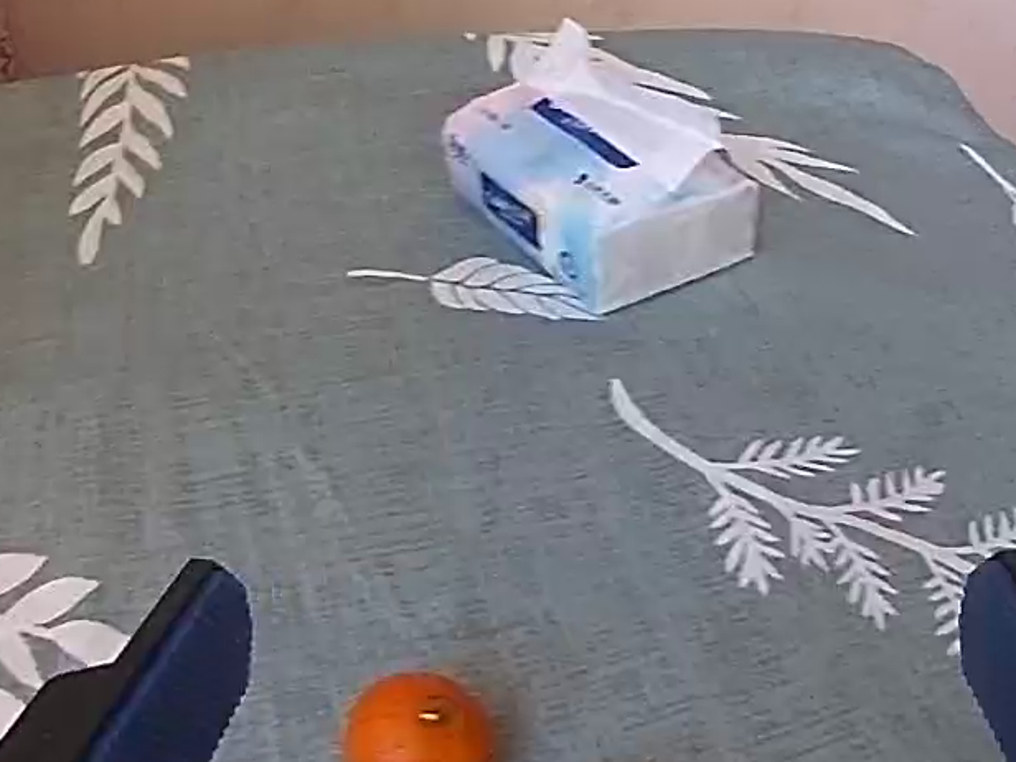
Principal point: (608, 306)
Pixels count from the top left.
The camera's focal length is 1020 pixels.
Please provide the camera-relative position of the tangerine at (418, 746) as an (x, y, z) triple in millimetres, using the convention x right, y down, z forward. [-46, 113, 232]
